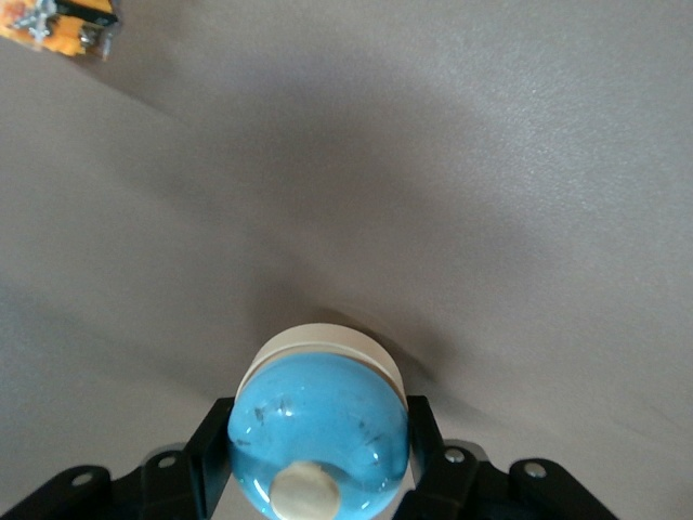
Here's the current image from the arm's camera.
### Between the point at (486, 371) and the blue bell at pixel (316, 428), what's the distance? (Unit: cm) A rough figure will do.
About 7 centimetres.

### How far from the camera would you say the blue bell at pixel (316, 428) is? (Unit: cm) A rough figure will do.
About 12 centimetres.

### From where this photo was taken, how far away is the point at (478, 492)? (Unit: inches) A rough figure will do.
About 4 inches.

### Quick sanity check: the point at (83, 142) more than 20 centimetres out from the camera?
No.

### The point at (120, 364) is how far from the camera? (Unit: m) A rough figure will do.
About 0.17 metres.

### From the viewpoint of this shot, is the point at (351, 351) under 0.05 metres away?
No.

